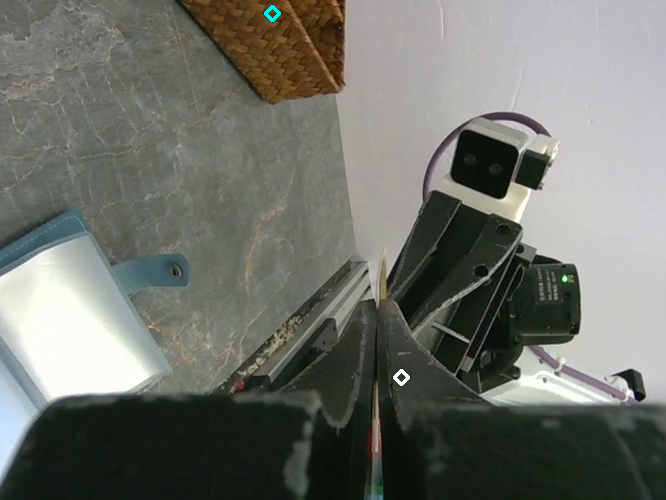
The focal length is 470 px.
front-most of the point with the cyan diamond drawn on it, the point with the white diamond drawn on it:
The point with the white diamond drawn on it.
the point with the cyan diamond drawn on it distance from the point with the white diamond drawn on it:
355 mm.
